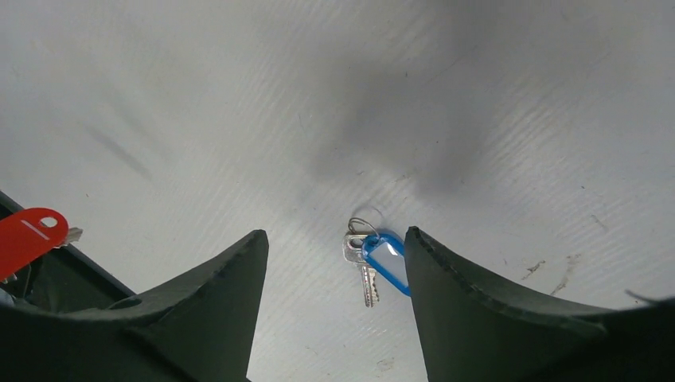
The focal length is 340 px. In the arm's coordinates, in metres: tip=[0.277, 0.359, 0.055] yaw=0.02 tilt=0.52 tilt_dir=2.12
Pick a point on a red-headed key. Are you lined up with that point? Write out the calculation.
Red-headed key: pixel (33, 230)
Spot straight below the gripper: (354, 200)
Gap right in the picture ≈ -0.142 m
Gap up in the picture ≈ -0.005 m
Picture right, in the arm's axes = (cos(yaw), sin(yaw)) = (cos(0.02), sin(0.02)) = (1.000, 0.020)
Picture up, in the arm's axes = (-sin(yaw), cos(yaw)) = (-0.020, 1.000)
Move = gap right × picture right + gap up × picture up = -0.142 × (1.000, 0.020) + (-0.005) × (-0.020, 1.000) = (-0.142, -0.008) m
New position = tip + move = (0.277, 0.359) + (-0.142, -0.008) = (0.135, 0.351) m
Distance to move = √((-0.142)² + (-0.008)²) = 0.142 m
Lined up (within 0.02 m)? 0.142 ≥ 0.02, so no
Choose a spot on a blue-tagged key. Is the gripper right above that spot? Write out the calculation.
Blue-tagged key: pixel (383, 246)
Spot straight below the gripper: (354, 200)
Gap right in the picture ≈ 0.016 m
Gap up in the picture ≈ -0.025 m
Picture right, in the arm's axes = (cos(yaw), sin(yaw)) = (cos(0.02), sin(0.02)) = (1.000, 0.020)
Picture up, in the arm's axes = (-sin(yaw), cos(yaw)) = (-0.020, 1.000)
Move = gap right × picture right + gap up × picture up = 0.016 × (1.000, 0.020) + (-0.025) × (-0.020, 1.000) = (0.017, -0.025) m
New position = tip + move = (0.277, 0.359) + (0.017, -0.025) = (0.294, 0.334) m
Distance to move = √(0.017² + (-0.025)²) = 0.030 m
Lined up (within 0.02 m)? 0.030 ≥ 0.02, so no
